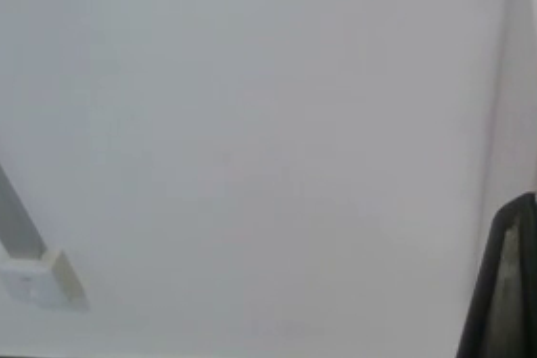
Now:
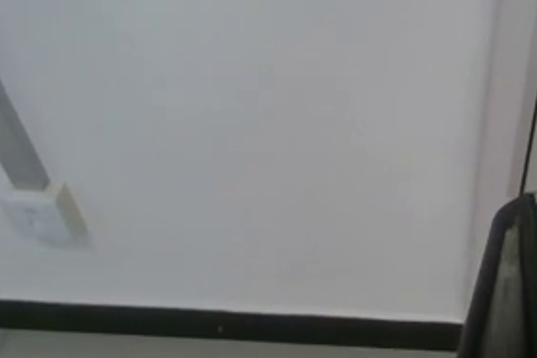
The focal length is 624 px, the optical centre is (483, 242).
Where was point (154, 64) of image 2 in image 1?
[150, 142]
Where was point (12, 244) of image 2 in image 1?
[9, 305]
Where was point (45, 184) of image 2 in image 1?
[41, 252]
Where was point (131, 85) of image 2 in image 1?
[127, 161]
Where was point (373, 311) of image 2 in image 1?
out of view
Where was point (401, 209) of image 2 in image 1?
[400, 276]
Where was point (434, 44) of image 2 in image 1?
[434, 126]
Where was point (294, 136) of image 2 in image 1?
[292, 210]
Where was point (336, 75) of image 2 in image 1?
[335, 154]
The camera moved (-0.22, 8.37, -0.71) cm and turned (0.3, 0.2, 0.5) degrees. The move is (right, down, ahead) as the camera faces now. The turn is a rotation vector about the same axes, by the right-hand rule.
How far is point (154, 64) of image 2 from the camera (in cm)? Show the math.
Same point in image 1: (150, 142)
Lens distortion: small
Without the rotation = (150, 142) rotated by (-0.3, -0.2, -0.5) degrees = (147, 148)
Disparity in y = 148 - 64 = 84 px
Pixels from centre = 148 - 242 = -94 px
Depth = (focal length × move down - pixels from centre × move ahead) / disparity = (624 × 8.37 - (-94) × (-0.71)) / 84 = (5222.88 - 66.74) / 84 = 5156.14 / 84 = 61.4 cm
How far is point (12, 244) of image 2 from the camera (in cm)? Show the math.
Same point in image 1: (9, 305)
Lens distortion: too large to triangulate
Estimated depth ≈ 75.6 cm
